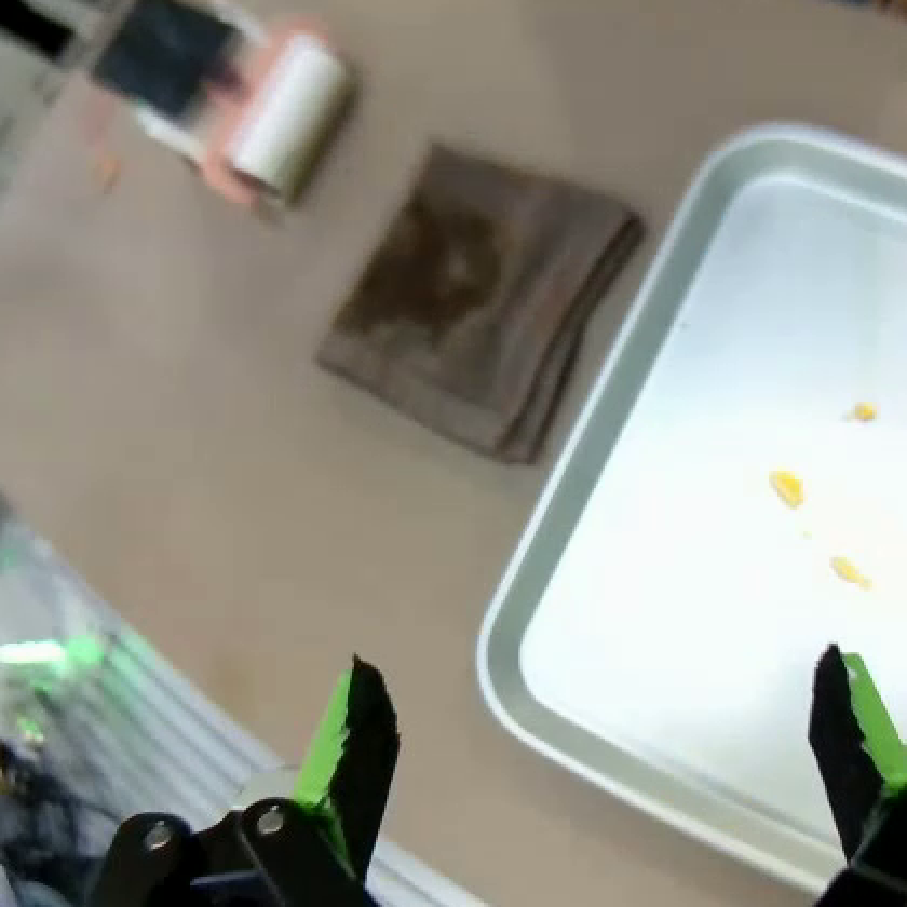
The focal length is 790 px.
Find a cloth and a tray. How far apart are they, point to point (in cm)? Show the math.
Cloth: pixel (463, 320), depth ~ 44.9 cm
Tray: pixel (826, 277), depth ~ 40.3 cm
Offset across the image ~ 20.0 cm
Depth offset = 44.9 - 40.3 = 4.6 cm
Total distance = sqrt(offset across the image**2 + depth offset**2) = sqrt(20.0**2 + 4.6**2) = 20.5 cm
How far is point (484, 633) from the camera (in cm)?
39.3
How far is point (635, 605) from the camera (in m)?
0.401
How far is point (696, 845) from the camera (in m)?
0.369
